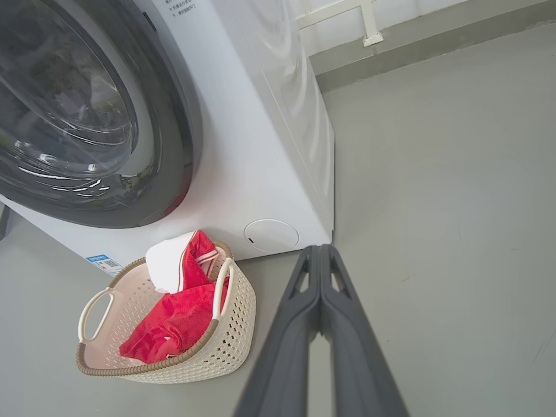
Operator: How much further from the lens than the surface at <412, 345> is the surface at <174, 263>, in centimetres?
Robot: 16.6
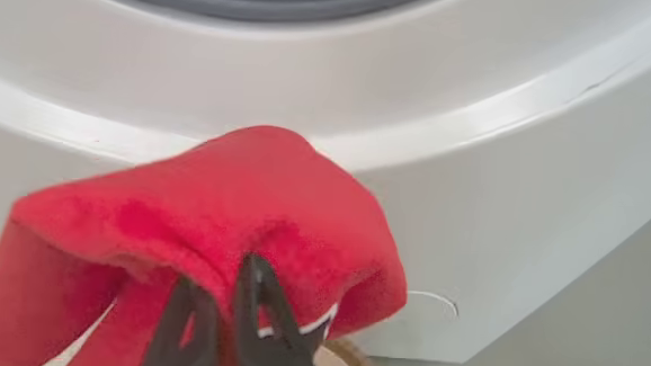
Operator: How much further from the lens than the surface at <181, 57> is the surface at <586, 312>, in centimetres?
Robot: 35.7
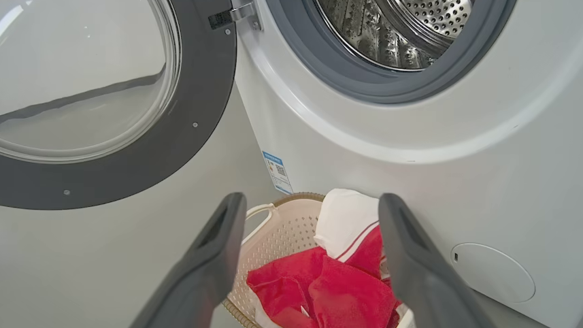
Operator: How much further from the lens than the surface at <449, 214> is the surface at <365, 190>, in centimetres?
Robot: 9.8
